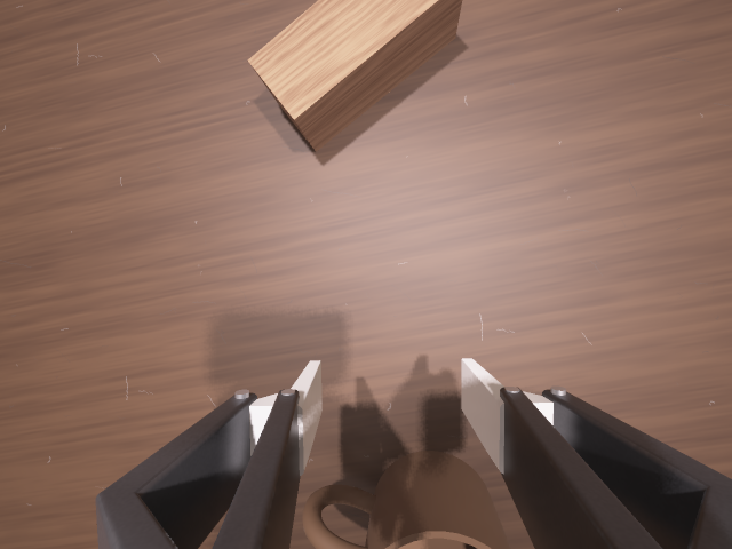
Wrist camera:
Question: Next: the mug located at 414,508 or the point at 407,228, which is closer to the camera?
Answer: The mug located at 414,508.

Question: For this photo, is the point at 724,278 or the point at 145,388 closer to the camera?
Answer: The point at 724,278.

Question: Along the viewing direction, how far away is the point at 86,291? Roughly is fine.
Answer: 28 centimetres.

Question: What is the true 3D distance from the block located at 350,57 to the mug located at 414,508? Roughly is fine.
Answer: 23 centimetres.

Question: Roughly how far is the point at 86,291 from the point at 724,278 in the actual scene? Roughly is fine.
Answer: 42 centimetres.

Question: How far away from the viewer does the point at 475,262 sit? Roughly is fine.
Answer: 25 centimetres.

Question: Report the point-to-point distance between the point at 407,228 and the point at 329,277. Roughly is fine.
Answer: 6 centimetres.

